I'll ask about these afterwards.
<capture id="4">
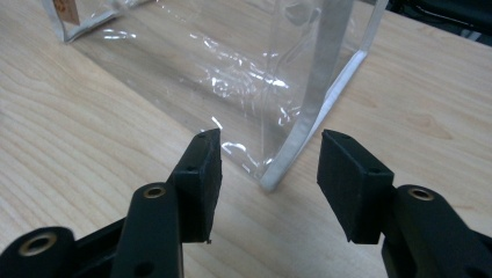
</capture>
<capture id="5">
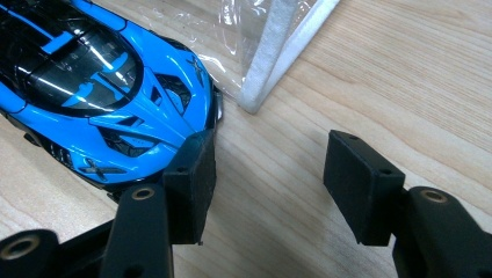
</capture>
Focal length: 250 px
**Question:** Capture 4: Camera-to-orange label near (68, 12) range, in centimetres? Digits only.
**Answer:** 22.4

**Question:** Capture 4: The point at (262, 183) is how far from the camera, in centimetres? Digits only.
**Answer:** 17.1

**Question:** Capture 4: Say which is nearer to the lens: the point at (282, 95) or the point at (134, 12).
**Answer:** point at (282, 95)

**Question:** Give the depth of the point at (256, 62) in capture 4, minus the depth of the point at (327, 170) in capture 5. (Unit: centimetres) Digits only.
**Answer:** 15.2

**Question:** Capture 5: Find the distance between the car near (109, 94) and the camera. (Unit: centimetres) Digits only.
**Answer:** 9.5

